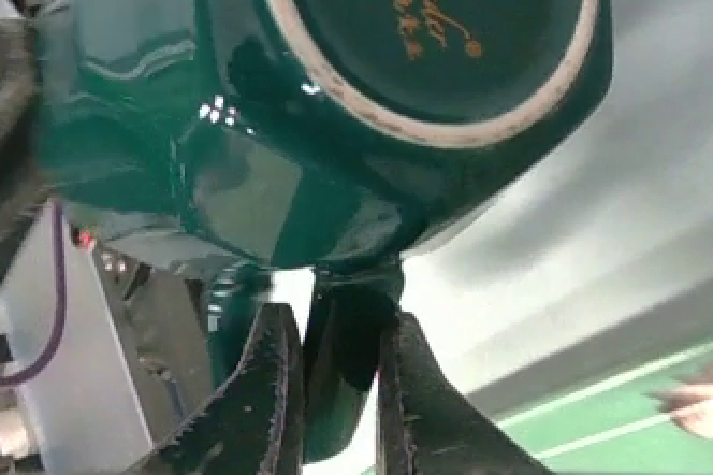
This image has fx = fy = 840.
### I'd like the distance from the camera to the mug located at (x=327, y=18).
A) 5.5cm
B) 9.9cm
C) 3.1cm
B)

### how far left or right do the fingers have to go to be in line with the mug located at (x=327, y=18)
0.2cm to the left.

